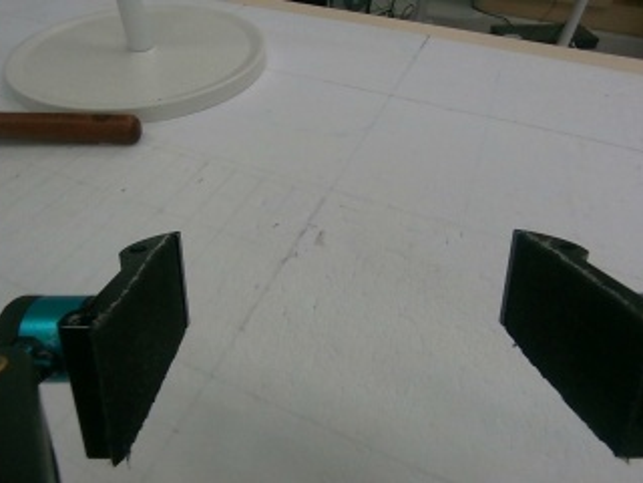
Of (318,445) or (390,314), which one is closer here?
(318,445)

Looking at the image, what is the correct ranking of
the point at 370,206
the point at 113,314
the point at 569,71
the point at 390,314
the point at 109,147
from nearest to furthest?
the point at 113,314, the point at 390,314, the point at 370,206, the point at 109,147, the point at 569,71

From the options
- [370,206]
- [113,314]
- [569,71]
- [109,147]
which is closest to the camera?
[113,314]

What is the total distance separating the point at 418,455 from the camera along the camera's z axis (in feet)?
0.51

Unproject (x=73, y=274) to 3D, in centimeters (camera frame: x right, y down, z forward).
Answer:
(-11.8, 1.6, 20.1)

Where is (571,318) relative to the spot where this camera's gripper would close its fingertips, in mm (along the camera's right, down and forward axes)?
(43, 8, -30)

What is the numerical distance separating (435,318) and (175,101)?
8.81 inches

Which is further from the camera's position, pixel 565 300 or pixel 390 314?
pixel 390 314

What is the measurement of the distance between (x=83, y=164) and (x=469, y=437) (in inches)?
9.99

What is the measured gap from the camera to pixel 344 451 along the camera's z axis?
0.15 metres

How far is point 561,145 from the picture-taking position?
29.5cm

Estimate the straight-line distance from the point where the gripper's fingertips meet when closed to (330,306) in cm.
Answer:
8.6

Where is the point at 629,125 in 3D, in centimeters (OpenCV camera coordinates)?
(21.6, -8.1, 31.6)

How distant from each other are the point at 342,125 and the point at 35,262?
203mm

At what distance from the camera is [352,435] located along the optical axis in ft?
0.52

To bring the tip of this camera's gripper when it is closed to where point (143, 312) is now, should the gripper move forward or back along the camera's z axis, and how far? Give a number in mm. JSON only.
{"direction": "back", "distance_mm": 36}

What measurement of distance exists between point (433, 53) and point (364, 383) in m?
0.33

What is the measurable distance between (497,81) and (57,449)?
374 millimetres

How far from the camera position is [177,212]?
0.23m

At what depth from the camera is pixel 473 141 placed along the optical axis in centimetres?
29.4

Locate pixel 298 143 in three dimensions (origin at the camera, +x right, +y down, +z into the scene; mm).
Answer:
(-15, -64, 285)

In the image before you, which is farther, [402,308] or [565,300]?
[402,308]

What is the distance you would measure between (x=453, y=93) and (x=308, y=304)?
229 millimetres

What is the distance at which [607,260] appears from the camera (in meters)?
0.22

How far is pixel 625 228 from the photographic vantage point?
0.24 m

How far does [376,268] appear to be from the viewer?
213 mm

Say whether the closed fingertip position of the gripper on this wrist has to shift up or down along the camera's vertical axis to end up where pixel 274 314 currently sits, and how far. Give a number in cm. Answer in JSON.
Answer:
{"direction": "down", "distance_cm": 2.6}
